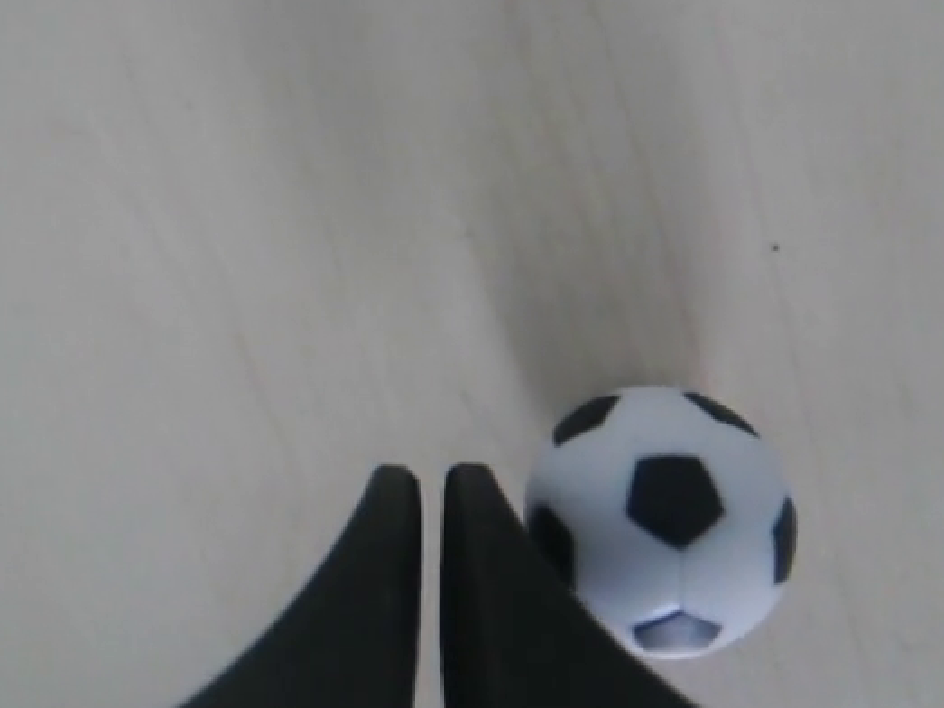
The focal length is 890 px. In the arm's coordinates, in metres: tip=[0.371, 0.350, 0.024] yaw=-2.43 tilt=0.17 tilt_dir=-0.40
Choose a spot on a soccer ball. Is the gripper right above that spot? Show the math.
Soccer ball: at (659, 506)
Where the gripper would land: (440, 473)
Offset right in the picture ≈ 0.027 m
Offset up in the picture ≈ 0.010 m (as if seen from straight overhead; perspective puts the point's pixel below the landing spot)
Picture right, in the arm's axes = (cos(yaw), sin(yaw)) = (cos(-2.43), sin(-2.43)) = (-0.757, -0.653)
Picture up, in the arm's axes = (-sin(yaw), cos(yaw)) = (0.653, -0.757)
Move = offset right * picture right + offset up * picture up = 0.027 * (-0.757, -0.653) + 0.010 * (0.653, -0.757) = (-0.014, -0.025) m
Target = tip + move = (0.371, 0.350) + (-0.014, -0.025) = (0.357, 0.325) m
Distance to move = sqrt((-0.014)^2 + (-0.025)^2) = 0.029 m
Lined up (within 0.02 m)? 0.029 >= 0.02, so no
